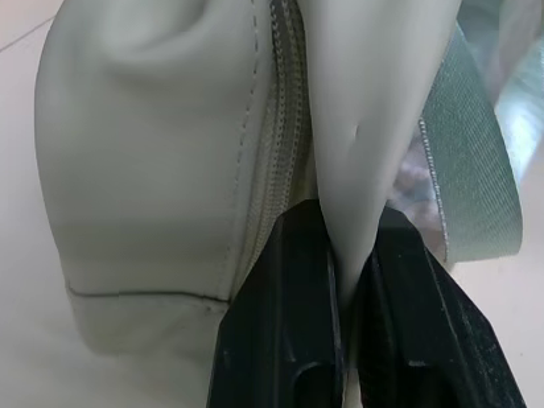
Locate the zipper with one point.
(285, 60)
From where this photo was taken, how far away is pixel (258, 135)?
9.4 cm
